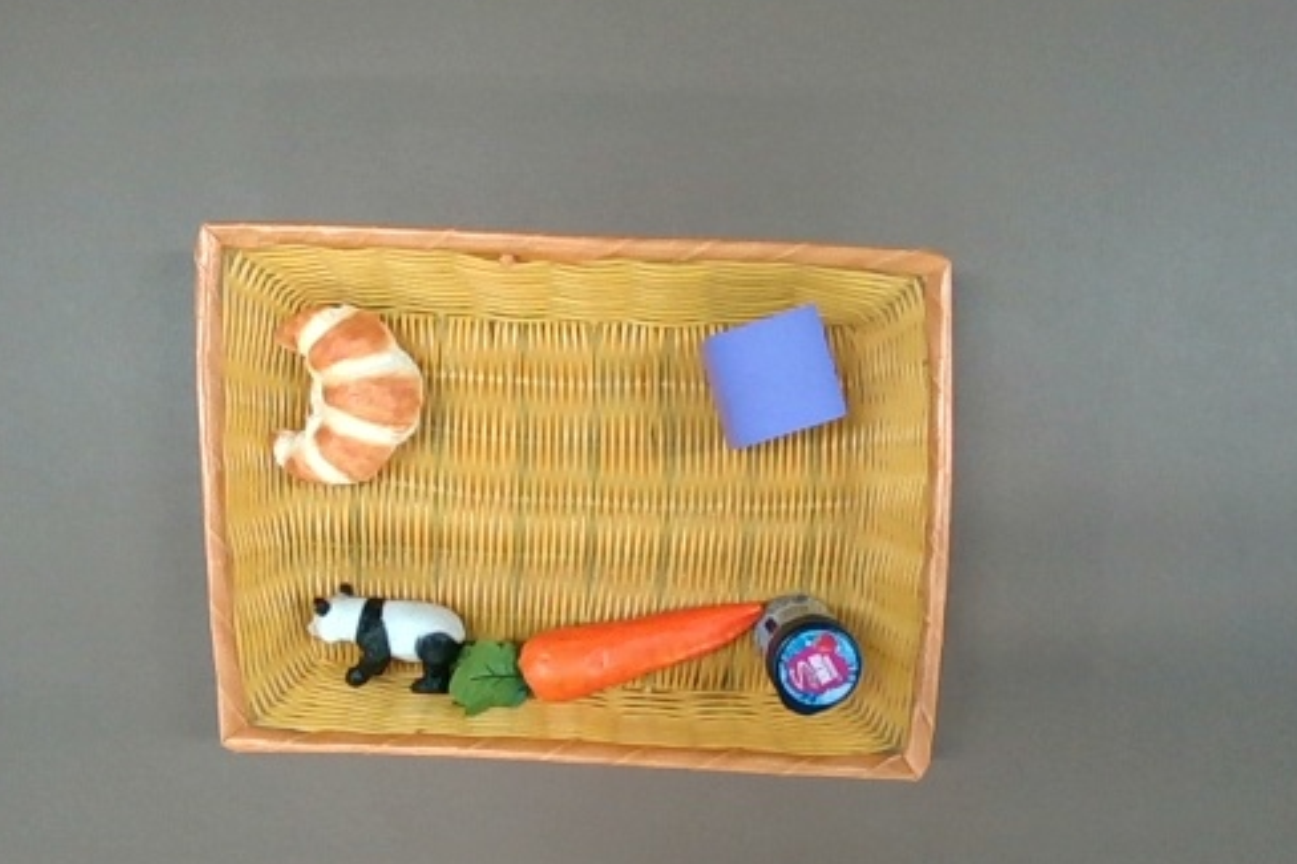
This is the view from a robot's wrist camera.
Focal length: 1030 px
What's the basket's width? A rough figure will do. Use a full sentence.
The real-world width of the basket is close to 279 mm.

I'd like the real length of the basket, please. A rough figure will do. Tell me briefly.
At its longest, the basket measures roughly 398 mm.

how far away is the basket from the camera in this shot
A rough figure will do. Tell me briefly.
The basket lies at roughly 611 mm from the camera.

